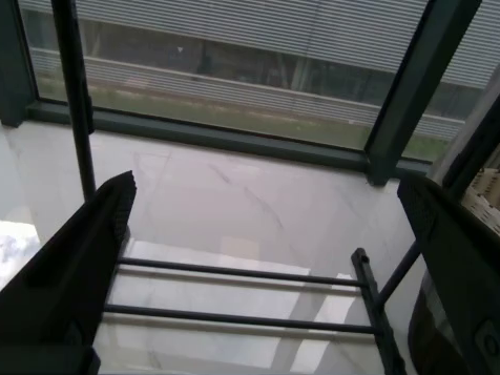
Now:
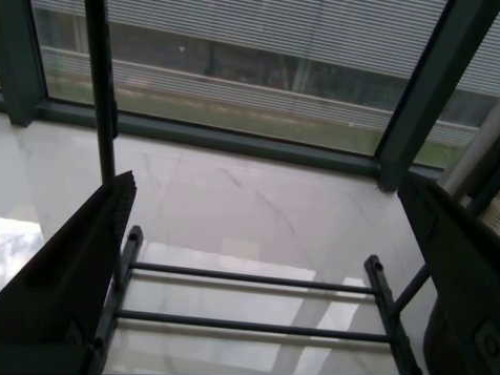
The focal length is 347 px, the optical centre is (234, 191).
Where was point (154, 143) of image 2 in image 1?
[145, 141]
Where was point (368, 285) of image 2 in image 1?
[354, 277]
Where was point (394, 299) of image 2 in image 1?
[378, 291]
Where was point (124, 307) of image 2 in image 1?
[111, 301]
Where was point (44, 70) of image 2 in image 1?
[34, 71]
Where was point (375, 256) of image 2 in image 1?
[361, 249]
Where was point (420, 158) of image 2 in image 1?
[408, 151]
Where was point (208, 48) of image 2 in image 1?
[195, 47]
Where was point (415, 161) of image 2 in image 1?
[403, 154]
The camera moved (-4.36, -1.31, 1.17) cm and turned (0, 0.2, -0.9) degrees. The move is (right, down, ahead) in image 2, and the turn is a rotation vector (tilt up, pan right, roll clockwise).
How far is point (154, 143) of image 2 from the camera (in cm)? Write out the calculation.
In image 1: (145, 141)
Lens distortion: small
Without the rotation = (145, 141) rotated by (0, -0.2, 0.9) degrees = (145, 140)
Parallax in x = 145 - 154 = -9 px, too small to triangulate
Depth by eye ≈ 141.5 cm
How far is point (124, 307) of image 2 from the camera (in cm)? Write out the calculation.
In image 1: (111, 301)
Lens distortion: small
Without the rotation = (111, 301) rotated by (0, -0.2, 0.9) degrees = (108, 299)
Parallax in x = 108 - 124 = -16 px
Pixels from centre = 108 - 234 = -126 px
Depth = (focal length × move right - pixels from centre × move ahead) / parallax = (347 × (-4.36) - (-126) × 1.17) / (-16) = (-1512.92 - (-147.42)) / (-16) = -1365.5 / (-16) = 85.3 cm
